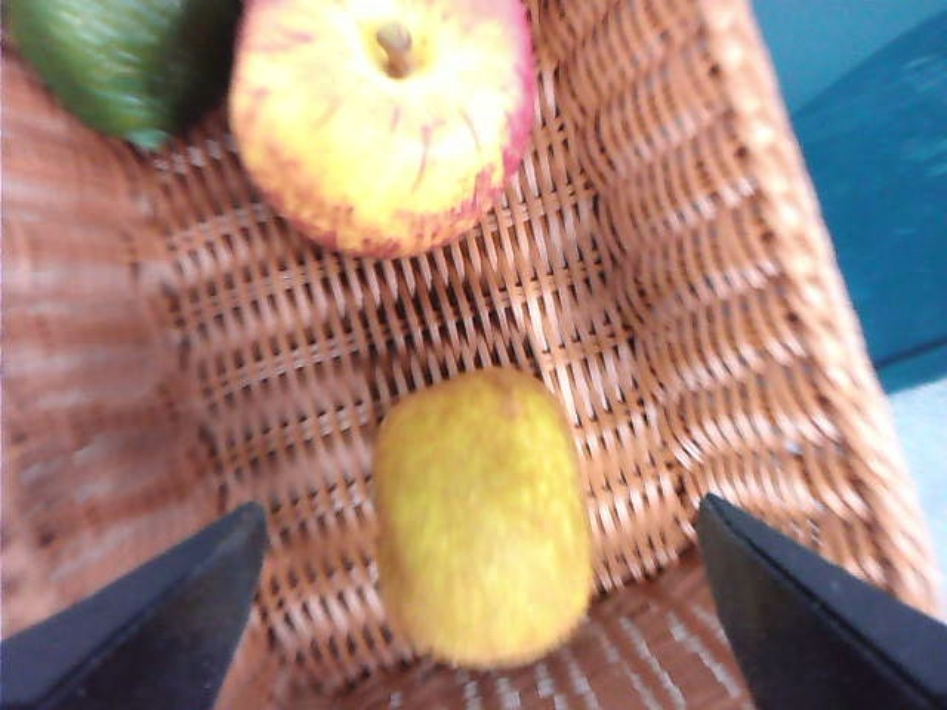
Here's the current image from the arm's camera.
(1) how far apart the golden oval fruit at column 475, row 502 and the green fruit at column 113, row 61
Solution: Best guess: 132 millimeters.
(2) To pick up the golden oval fruit, how wide is it across?
Solution: Best guess: 49 millimeters.
